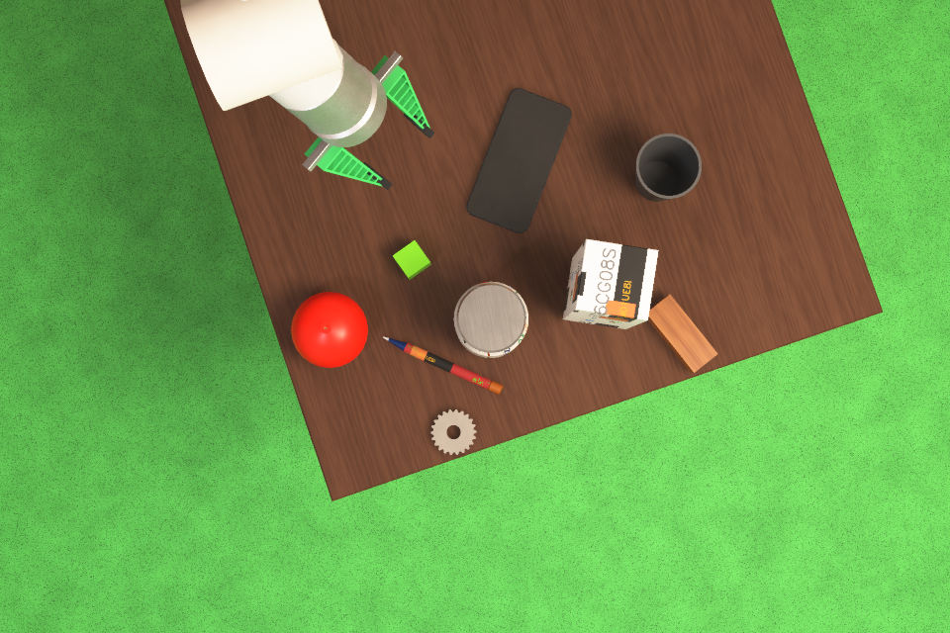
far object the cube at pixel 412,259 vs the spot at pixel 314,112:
the cube at pixel 412,259
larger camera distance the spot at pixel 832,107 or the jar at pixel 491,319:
the spot at pixel 832,107
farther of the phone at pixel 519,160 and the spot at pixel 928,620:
the spot at pixel 928,620
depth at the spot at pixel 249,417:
7.1 ft
